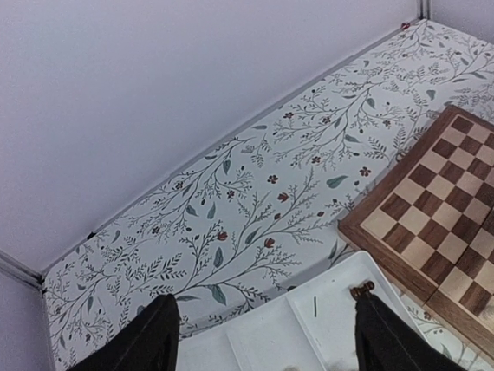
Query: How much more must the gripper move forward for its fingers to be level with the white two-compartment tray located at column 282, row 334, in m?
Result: 0.13 m
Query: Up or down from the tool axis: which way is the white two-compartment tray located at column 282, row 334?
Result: down
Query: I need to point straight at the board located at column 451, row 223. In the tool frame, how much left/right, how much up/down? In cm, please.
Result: right 22 cm, then down 11 cm
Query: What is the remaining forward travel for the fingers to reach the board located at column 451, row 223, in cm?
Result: 18 cm
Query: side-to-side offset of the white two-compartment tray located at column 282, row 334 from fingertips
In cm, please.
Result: right 2 cm
